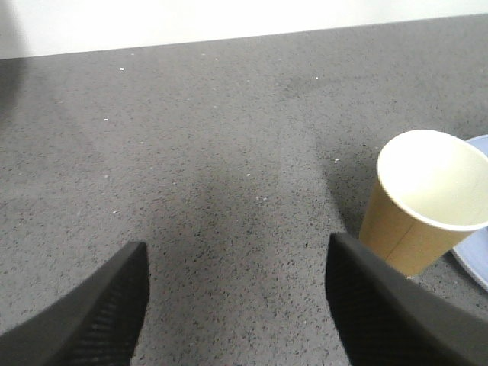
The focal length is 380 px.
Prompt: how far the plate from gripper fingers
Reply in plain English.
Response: The separation between the fingertips and the plate measures 33.3 centimetres.

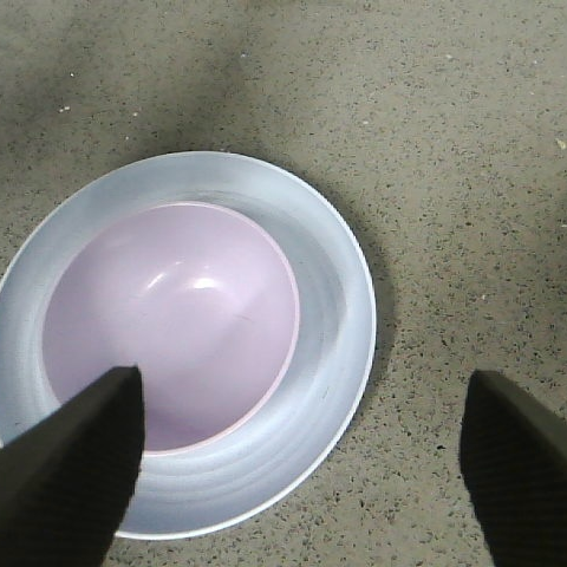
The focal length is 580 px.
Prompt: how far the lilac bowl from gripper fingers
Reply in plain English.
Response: The separation between the fingertips and the lilac bowl measures 25.0 centimetres.

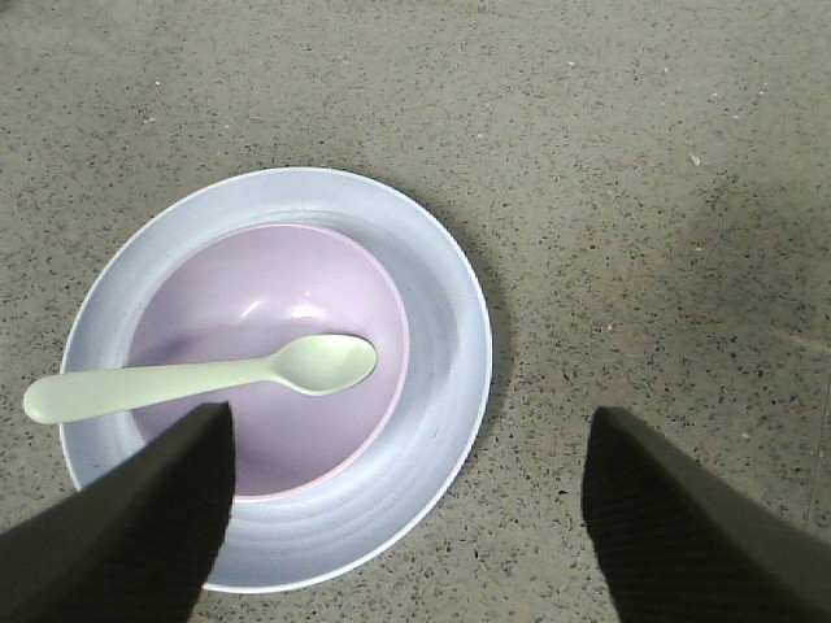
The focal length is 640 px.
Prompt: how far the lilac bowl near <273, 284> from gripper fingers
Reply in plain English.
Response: The separation between the fingertips and the lilac bowl near <273, 284> measures 24.7 centimetres.

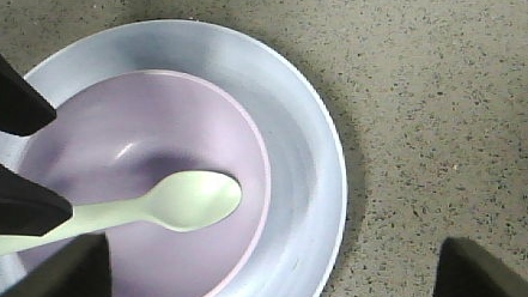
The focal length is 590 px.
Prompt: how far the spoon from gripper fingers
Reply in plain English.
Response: The separation between the fingertips and the spoon measures 21.9 centimetres.

